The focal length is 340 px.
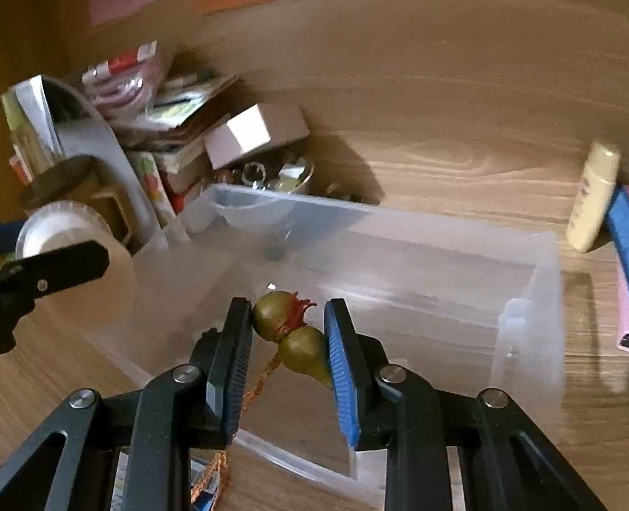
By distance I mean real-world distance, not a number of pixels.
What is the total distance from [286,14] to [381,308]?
0.262m

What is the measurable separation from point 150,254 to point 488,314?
0.245m

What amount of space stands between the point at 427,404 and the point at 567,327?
0.711 ft

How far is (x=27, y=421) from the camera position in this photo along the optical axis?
18.2 cm

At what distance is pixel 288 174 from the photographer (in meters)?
0.296

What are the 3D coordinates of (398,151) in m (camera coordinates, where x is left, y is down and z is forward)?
(-0.081, -0.097, 0.307)

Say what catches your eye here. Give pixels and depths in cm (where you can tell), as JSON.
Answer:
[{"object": "small olive-green gourd charm", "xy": [294, 338], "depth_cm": 10.7}, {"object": "cream bottle", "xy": [593, 196]}, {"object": "clear plastic bin", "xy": [400, 279]}]

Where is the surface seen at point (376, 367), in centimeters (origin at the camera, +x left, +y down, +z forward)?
(-1.6, 2.9, 8.3)

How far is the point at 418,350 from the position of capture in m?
0.216

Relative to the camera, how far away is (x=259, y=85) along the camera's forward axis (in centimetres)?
30.7

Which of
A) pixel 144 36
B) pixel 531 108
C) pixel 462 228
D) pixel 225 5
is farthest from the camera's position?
pixel 144 36

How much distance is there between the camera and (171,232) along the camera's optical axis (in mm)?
236

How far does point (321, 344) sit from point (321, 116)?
26.0 centimetres

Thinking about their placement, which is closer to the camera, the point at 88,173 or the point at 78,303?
the point at 78,303

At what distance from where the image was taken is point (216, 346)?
0.090 meters

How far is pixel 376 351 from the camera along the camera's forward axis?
9.1 cm

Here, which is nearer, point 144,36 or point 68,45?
point 144,36

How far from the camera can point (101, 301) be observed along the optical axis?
143 mm
